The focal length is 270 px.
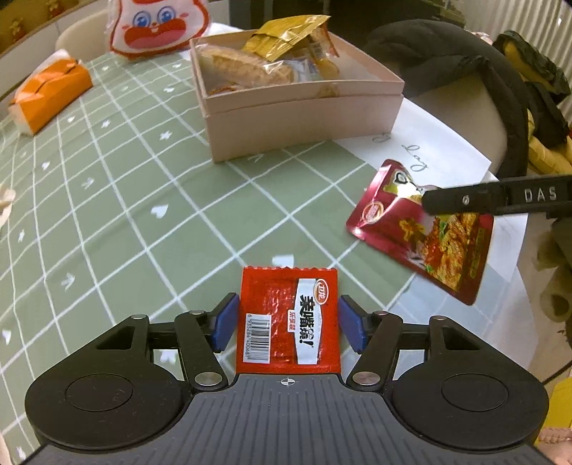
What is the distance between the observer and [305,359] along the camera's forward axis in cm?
13.0

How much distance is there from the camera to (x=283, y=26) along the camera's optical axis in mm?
223

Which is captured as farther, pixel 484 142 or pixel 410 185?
pixel 484 142

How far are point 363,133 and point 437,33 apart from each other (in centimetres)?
49.6

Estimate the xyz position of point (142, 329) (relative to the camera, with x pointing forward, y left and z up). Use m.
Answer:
(0.079, 0.050, -0.033)

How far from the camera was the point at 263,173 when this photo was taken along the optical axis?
225 millimetres

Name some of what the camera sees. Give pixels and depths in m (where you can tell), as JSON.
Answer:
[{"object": "pink cardboard box", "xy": [300, 121], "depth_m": 0.225}, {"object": "green checked tablecloth", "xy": [117, 201], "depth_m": 0.203}, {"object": "small red snack packet", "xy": [289, 318], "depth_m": 0.142}, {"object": "orange tissue pack", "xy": [49, 92]}, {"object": "gold foil packet", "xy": [286, 38], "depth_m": 0.216}]

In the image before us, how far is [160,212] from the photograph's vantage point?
19.9cm

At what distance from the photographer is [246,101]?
19.0 centimetres

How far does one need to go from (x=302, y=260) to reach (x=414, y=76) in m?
0.57

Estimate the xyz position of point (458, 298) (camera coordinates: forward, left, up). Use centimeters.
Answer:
(17.2, -13.3, -4.8)

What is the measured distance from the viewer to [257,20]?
229.0cm

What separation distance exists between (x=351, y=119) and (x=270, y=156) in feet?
0.30

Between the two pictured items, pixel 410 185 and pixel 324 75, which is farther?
pixel 324 75

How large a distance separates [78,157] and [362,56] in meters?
0.36

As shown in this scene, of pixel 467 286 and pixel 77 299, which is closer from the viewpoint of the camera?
pixel 77 299

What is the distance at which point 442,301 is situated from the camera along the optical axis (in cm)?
17.2

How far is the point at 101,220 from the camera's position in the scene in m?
0.19
